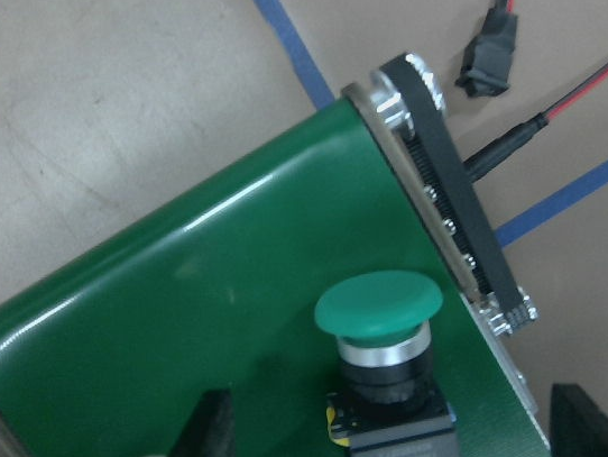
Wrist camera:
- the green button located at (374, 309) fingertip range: 1.1 inches
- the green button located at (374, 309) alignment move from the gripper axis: left: 0.1 inches, up: 1.0 inches
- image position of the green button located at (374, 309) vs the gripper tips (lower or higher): higher
